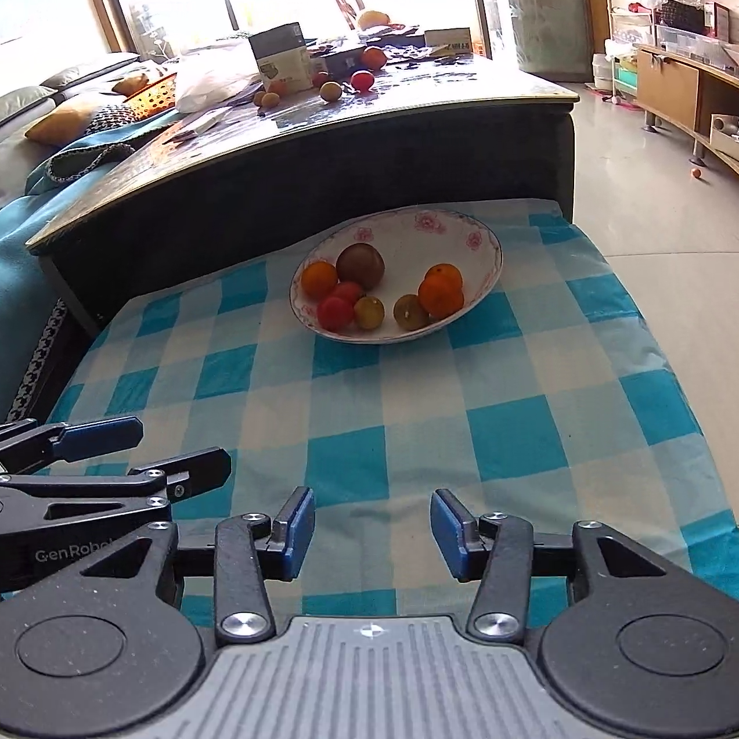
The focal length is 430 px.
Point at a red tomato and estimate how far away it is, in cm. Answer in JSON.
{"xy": [335, 313], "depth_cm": 32.3}
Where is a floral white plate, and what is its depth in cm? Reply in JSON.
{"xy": [412, 240], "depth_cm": 39.7}
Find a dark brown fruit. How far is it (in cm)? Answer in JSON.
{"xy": [360, 263], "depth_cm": 35.2}
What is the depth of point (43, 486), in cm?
11.8
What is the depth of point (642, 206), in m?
0.903
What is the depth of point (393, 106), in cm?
32.3
